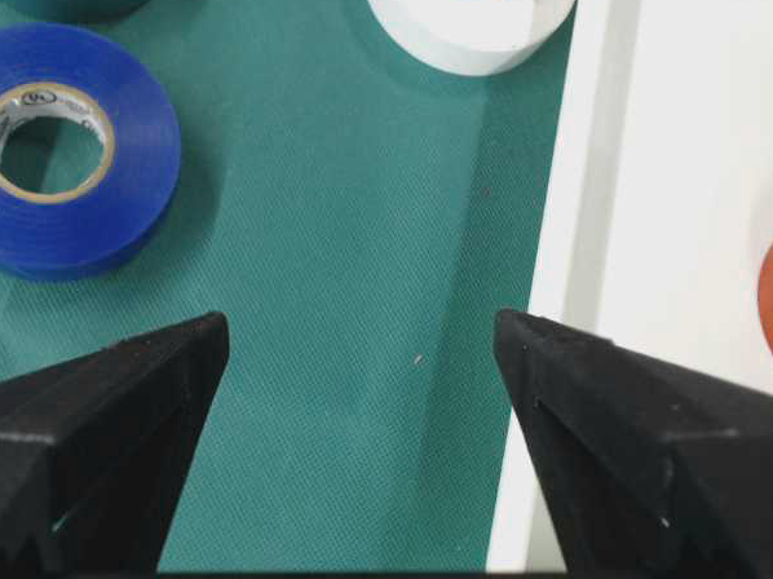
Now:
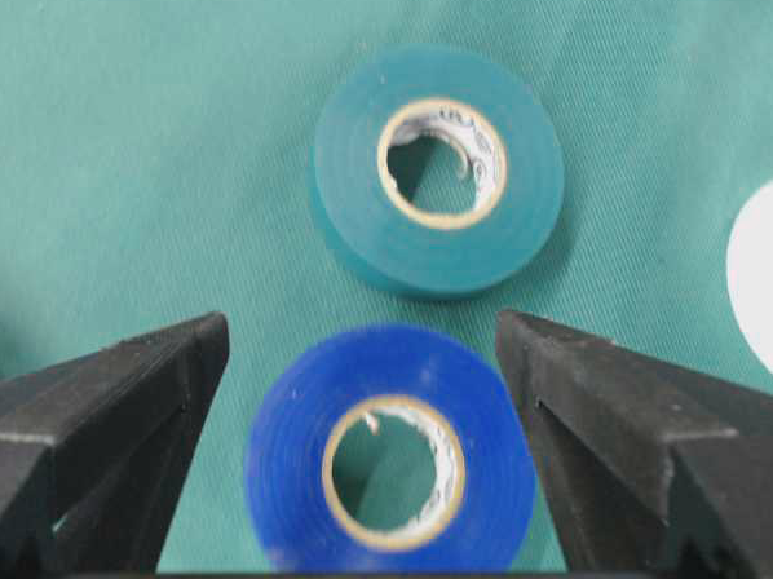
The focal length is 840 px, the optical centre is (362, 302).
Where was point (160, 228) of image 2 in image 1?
out of view
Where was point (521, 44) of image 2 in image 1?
out of view
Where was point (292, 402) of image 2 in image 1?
out of view
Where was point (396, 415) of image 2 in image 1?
[61, 116]
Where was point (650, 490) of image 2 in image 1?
on the gripper
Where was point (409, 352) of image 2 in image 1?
[50, 47]
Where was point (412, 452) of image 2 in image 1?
[85, 149]
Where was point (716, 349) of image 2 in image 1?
[360, 42]
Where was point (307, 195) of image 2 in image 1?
out of view
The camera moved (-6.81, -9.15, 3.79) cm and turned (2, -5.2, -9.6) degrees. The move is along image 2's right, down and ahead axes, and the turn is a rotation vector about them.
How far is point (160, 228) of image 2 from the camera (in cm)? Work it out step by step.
In image 1: out of view, so can't triangulate
Depth by eye ≈ 23.2 cm
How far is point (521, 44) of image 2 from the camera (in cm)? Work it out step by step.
In image 1: out of view, so can't triangulate
Depth by eye ≈ 26.5 cm
